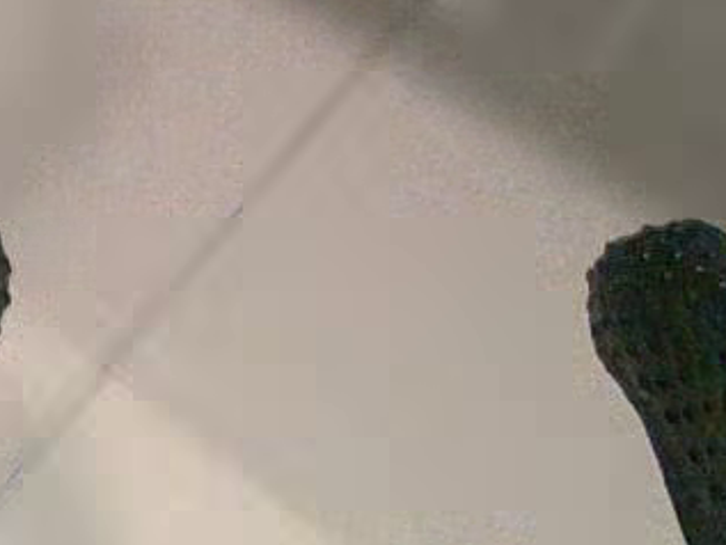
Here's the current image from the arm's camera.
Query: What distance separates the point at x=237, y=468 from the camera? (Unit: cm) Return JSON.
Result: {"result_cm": 69.6}
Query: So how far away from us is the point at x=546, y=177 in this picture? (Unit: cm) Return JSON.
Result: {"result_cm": 83.6}
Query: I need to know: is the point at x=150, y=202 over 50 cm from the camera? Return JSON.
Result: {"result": true}
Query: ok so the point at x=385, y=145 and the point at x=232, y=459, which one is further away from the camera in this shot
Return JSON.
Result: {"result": "point at x=385, y=145"}
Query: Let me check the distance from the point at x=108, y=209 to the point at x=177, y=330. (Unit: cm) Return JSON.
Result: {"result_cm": 12.3}
